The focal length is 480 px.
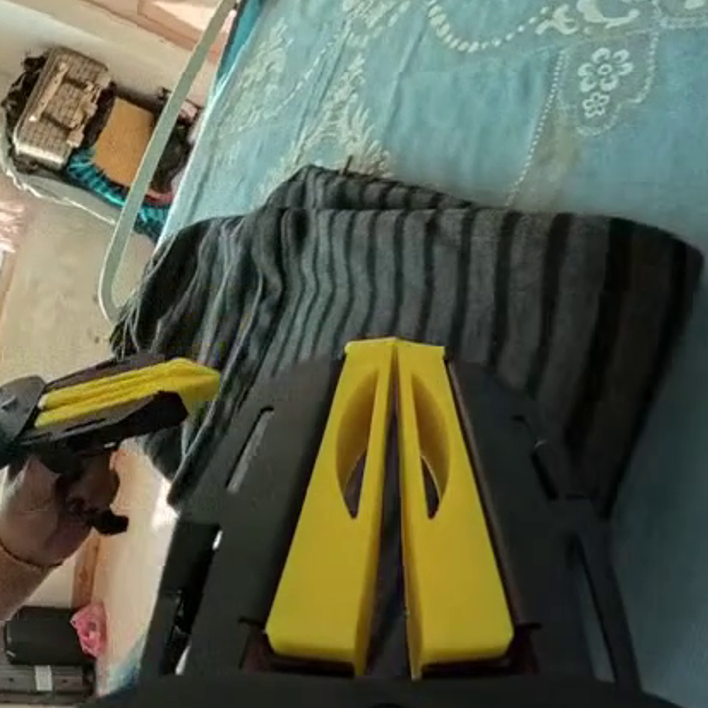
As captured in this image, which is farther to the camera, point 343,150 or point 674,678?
point 343,150

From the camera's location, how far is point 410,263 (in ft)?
0.908

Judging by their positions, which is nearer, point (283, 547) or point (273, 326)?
point (283, 547)

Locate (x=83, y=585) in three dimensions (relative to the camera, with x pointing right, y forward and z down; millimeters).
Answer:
(-2184, 3246, 1815)

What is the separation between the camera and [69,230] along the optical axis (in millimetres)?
2870

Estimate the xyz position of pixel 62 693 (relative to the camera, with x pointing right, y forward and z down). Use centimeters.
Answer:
(-232.2, 280.1, 260.3)

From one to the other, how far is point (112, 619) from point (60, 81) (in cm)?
326.3

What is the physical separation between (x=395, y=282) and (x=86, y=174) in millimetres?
2661

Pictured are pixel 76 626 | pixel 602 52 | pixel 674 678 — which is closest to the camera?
pixel 674 678

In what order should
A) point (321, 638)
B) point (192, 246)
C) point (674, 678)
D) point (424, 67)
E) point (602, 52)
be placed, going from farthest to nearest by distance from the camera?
point (192, 246) → point (424, 67) → point (602, 52) → point (674, 678) → point (321, 638)

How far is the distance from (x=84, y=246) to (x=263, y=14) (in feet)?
8.344

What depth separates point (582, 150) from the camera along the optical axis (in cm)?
25.5

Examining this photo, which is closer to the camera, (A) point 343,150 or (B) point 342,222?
(B) point 342,222

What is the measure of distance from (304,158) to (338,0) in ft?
1.062

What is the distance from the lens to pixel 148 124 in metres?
2.401

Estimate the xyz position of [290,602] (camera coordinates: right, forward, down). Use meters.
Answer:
(-0.010, 0.064, 0.036)

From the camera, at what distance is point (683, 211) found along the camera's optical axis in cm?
19.7

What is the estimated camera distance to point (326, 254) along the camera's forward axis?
1.153ft

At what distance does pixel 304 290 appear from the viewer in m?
0.388

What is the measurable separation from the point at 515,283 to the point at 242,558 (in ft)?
0.581

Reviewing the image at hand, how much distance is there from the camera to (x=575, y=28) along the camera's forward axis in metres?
0.276

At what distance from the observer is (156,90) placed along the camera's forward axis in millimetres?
2250

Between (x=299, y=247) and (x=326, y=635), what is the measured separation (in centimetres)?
35.6
